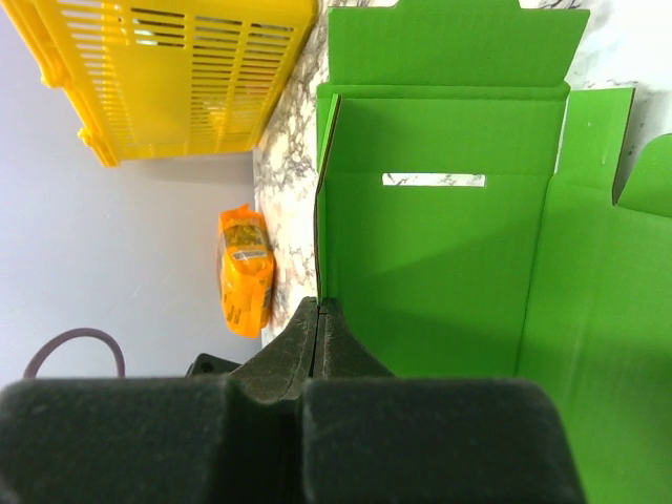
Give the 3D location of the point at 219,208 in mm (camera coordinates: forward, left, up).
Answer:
(761, 219, 84)

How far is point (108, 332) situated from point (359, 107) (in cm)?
70.9

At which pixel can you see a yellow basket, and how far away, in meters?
[180, 74], 0.436 meters

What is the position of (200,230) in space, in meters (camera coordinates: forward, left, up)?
(0.747, 0.252, 0.043)

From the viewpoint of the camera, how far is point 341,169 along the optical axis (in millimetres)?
136

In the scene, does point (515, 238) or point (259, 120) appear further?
point (259, 120)

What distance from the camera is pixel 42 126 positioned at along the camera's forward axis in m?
0.672

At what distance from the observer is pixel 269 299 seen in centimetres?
62.7

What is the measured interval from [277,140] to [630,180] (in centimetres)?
49.7

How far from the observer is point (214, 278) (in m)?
0.751

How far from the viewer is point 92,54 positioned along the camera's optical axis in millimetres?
375

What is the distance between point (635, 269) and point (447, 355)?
0.071 m

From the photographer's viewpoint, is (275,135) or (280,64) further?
(275,135)

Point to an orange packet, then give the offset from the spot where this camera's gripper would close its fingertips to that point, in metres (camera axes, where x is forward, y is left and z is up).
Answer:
(247, 269), offset (0.432, 0.123, -0.002)

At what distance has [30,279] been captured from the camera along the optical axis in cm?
65.6

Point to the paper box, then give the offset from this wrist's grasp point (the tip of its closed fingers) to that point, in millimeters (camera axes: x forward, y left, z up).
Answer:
[441, 264], offset (2, -44, 16)

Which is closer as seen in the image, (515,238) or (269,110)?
(515,238)

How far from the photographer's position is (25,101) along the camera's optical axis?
2.186 ft

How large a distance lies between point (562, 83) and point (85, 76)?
439 millimetres

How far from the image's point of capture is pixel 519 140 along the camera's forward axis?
13.2cm
